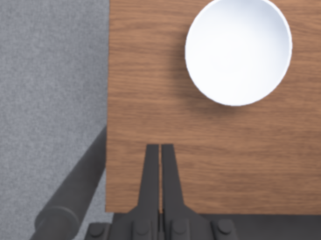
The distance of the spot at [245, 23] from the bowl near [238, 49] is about 1.9 inches.
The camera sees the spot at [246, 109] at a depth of 17.3 inches.
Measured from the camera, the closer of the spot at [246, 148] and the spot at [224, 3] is the spot at [224, 3].
